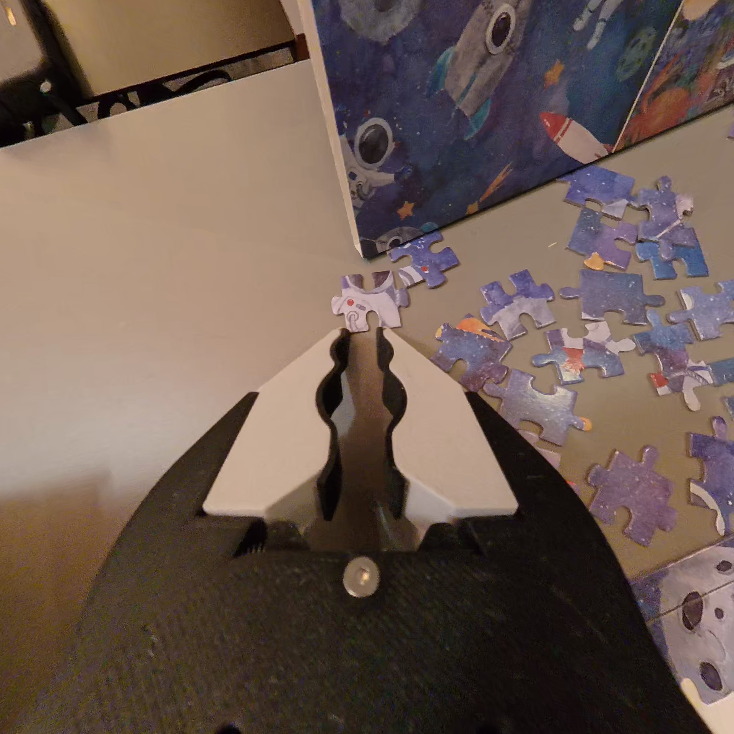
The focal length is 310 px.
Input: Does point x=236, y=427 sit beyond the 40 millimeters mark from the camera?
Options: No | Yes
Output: Yes
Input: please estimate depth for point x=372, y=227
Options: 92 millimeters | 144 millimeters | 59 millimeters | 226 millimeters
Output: 144 millimeters
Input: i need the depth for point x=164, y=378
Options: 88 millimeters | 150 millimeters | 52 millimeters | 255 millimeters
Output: 150 millimeters
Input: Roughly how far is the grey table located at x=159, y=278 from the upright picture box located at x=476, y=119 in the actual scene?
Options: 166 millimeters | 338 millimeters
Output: 166 millimeters
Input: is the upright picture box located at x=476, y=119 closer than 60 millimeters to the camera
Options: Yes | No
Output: No
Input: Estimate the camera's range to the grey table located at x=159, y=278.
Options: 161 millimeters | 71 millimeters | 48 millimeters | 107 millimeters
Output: 161 millimeters
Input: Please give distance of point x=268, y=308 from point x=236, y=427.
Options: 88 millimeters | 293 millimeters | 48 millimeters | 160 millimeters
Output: 88 millimeters
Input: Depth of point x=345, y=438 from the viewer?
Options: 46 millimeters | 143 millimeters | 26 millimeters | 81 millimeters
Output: 143 millimeters
